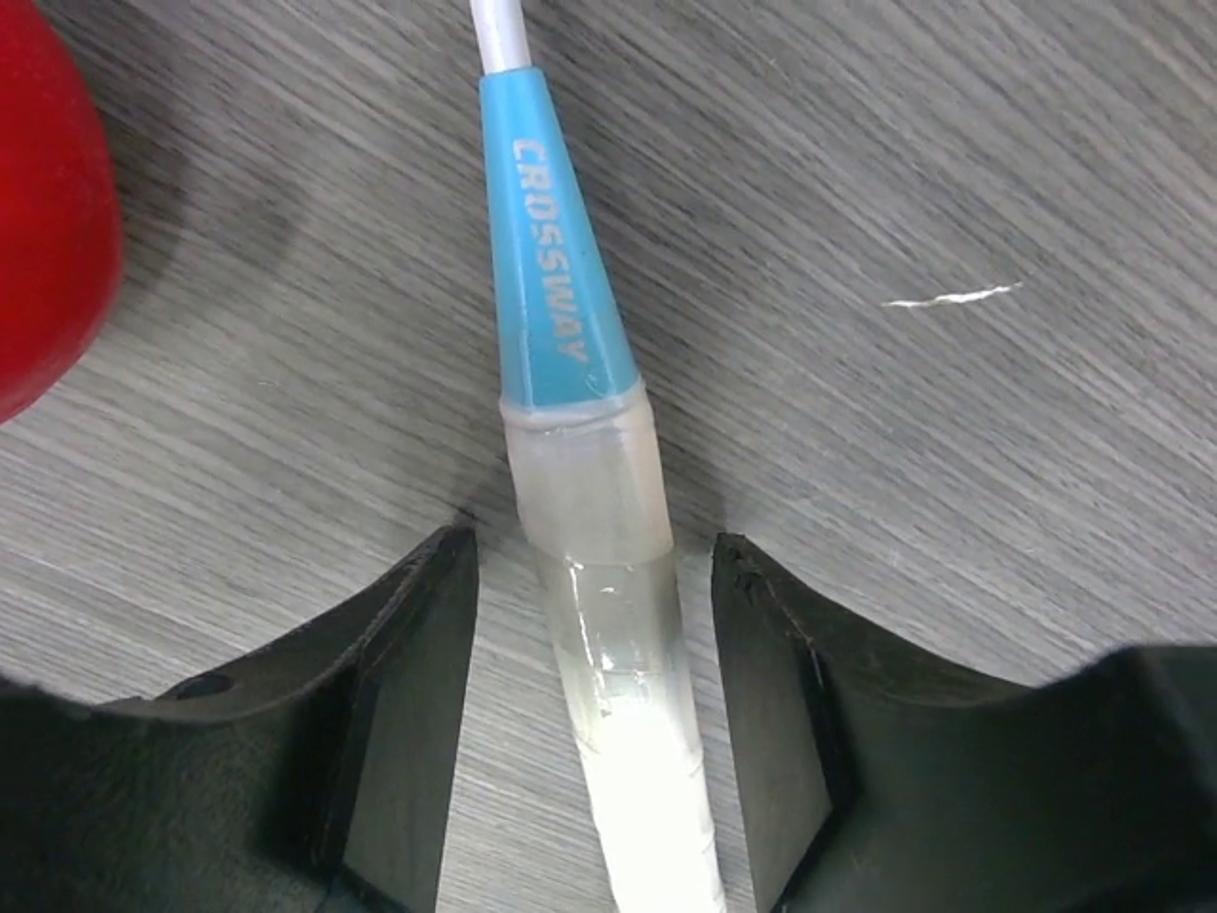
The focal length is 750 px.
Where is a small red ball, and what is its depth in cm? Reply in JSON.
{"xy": [61, 219], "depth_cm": 9.1}
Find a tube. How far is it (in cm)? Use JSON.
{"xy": [577, 409], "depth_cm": 11.5}
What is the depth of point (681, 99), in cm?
12.1
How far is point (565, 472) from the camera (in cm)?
12.0
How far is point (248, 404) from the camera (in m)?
0.137
